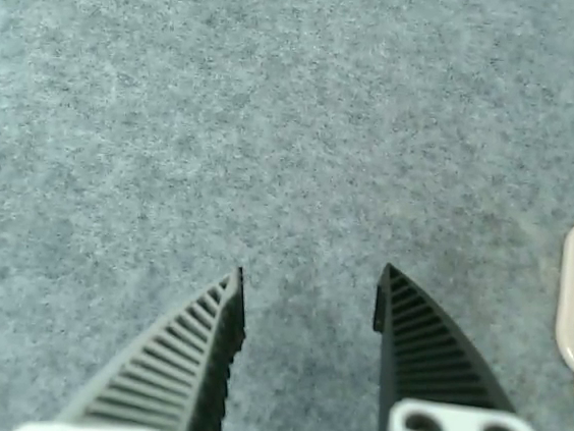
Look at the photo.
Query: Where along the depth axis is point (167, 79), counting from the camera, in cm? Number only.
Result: 20.7
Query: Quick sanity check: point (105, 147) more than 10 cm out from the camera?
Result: yes
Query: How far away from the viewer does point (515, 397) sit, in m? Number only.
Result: 0.170
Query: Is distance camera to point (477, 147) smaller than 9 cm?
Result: no
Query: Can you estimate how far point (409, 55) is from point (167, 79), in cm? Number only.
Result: 11.5
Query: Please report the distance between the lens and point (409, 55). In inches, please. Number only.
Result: 8.8
